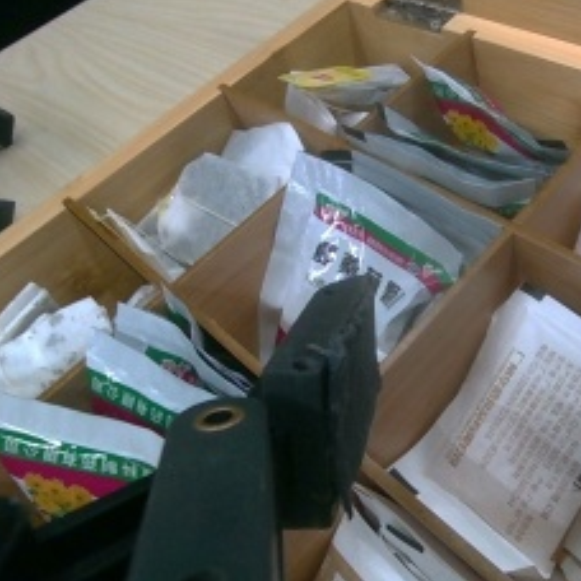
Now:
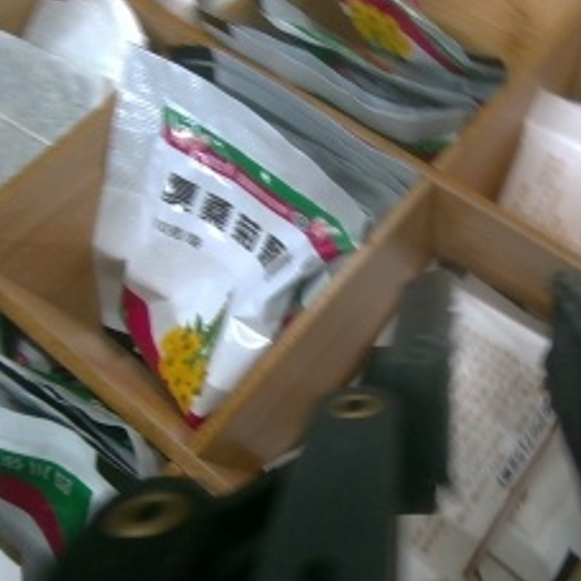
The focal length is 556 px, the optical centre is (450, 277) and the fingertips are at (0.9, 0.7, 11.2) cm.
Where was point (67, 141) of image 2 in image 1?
[249, 222]
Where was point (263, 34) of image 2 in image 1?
[388, 138]
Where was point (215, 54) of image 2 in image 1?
[353, 155]
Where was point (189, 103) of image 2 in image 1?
[334, 189]
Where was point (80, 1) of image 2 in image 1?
[260, 129]
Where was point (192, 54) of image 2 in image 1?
[336, 157]
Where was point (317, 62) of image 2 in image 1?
[425, 153]
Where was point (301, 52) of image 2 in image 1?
[415, 147]
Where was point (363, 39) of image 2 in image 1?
[459, 140]
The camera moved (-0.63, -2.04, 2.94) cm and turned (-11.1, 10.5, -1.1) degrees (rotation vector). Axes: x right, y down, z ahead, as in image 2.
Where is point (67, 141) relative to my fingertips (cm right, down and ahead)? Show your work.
Match in image 1: (249, 222)
Lens distortion: small
Without the rotation = (249, 222) rotated by (11.1, -10.5, 1.1) degrees = (114, 93)
Shift in y = 93 - 141 = -48 px
Pixels from centre = 93 - 277 = -184 px
Depth = (focal length * move down - pixels from centre * move ahead) / shift = (556 * (-2.04) - (-184) * 2.94) / (-48) = (-1134.24 - (-540.96)) / (-48) = -593.28 / (-48) = 12.4 cm
Right of the camera ~ -8.7 cm
Down from the camera ~ -3.1 cm
From the fingertips = (right, down, depth) - fingertips = (-8.7, -3.1, 12.4) - (0.9, 0.7, 11.2) = (-9.6, -3.8, 1.2) cm
Is that point where the fingertips would close? no
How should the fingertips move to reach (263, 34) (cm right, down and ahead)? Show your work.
Match in image 1: (388, 138)
Lens distortion: small, but the parallax is too slight for a reliable depth
Depth by eye ~ 12.4 cm
Right of the camera = (x - centre x) * depth / focal length = (263 - 450) * 12.4 / 556 = -4.2 cm
Down from the camera = (y - centre y) * depth / focal length = (34 - 277) * 12.4 / 556 = -5.4 cm
From the fingertips = (right, down, depth) - fingertips = (-4.2, -5.4, 12.4) - (0.9, 0.7, 11.2) = (-5.1, -6.1, 1.2) cm
Is that point where the fingertips would close? no
